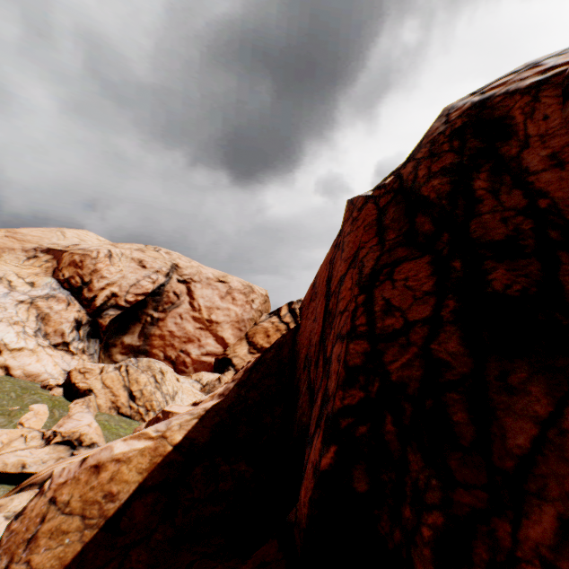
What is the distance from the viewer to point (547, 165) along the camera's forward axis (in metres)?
5.45

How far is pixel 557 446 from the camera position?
3.42 meters

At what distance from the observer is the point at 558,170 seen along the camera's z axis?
521 cm

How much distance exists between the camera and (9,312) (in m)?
28.3

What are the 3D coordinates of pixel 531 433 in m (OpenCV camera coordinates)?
(3.09, 1.86, 3.59)

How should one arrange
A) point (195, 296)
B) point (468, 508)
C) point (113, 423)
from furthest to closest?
point (195, 296) > point (113, 423) > point (468, 508)

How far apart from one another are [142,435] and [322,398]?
7.68m

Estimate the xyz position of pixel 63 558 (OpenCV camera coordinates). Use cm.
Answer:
(-613, 761, 799)

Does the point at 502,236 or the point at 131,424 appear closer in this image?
the point at 502,236

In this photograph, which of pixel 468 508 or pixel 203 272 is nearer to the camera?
pixel 468 508

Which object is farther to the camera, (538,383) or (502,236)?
(502,236)

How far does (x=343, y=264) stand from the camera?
8685mm

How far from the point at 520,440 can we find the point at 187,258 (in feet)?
157

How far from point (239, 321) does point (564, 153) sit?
129 feet

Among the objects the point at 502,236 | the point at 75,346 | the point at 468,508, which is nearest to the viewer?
the point at 468,508

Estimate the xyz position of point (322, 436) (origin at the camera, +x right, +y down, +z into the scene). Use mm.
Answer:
(727, 2895, 5469)

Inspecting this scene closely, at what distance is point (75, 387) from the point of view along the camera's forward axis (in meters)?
23.7

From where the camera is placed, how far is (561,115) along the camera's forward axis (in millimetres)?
5727

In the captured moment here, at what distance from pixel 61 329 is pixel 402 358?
37.1 meters

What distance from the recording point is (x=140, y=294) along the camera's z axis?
36.6 metres

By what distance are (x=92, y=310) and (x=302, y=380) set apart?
3234cm

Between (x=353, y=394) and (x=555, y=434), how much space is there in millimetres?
2669

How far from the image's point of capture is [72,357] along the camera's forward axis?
30530 mm
